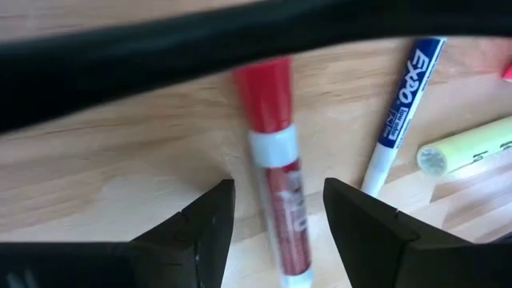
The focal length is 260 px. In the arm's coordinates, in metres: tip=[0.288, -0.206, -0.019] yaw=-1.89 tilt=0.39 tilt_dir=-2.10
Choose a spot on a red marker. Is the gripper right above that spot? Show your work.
Red marker: pixel (275, 192)
Where the gripper would land: (281, 191)
Error right in the image ≈ -0.009 m
Error up in the image ≈ 0.010 m
Image right, in the arm's axes = (cos(yaw), sin(yaw)) = (cos(-1.89), sin(-1.89)) = (-0.314, -0.949)
Image up, in the arm's axes = (-sin(yaw), cos(yaw)) = (0.949, -0.314)
Move = error right * image right + error up * image up = -0.009 * (-0.314, -0.949) + 0.010 * (0.949, -0.314) = (0.012, 0.005) m
Goal = tip + move = (0.288, -0.206) + (0.012, 0.005) = (0.300, -0.201) m
Length of the move = sqrt(0.012^2 + 0.005^2) = 0.013 m
Lined up (within 0.02 m)? 0.013 < 0.02, so yes
